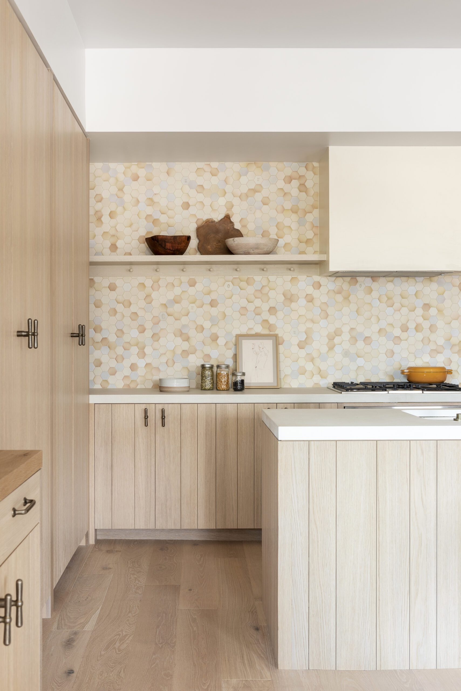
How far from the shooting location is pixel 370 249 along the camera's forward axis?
3328 millimetres

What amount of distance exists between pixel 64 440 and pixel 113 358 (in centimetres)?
116

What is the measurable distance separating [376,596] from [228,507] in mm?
1438

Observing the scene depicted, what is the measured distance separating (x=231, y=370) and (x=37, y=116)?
6.80 ft

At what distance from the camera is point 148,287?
3678 mm

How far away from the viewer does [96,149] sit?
3418mm

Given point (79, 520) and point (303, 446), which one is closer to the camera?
point (303, 446)

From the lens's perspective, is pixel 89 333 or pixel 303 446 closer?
pixel 303 446

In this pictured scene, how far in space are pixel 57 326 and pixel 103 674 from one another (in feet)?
4.67

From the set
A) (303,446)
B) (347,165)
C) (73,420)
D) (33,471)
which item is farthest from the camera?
(347,165)

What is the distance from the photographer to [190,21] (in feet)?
9.30

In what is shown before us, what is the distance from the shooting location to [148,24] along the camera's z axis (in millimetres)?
2861

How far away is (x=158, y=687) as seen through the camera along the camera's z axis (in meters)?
1.89

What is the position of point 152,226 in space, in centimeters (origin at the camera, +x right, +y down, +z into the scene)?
(-54, -82, 368)

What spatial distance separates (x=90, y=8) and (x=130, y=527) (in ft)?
9.45

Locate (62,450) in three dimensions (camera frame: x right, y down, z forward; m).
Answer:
(-0.80, 0.50, 2.54)

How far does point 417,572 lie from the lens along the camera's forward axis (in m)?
1.95

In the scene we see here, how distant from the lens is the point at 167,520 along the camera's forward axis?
3268 mm

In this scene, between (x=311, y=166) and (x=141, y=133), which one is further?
(x=311, y=166)

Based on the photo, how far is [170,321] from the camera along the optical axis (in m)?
3.69

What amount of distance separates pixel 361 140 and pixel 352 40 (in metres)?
0.55

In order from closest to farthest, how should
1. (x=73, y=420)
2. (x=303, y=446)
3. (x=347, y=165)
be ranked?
(x=303, y=446) → (x=73, y=420) → (x=347, y=165)

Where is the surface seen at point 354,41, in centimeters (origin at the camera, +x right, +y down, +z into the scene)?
(71, -174, 306)
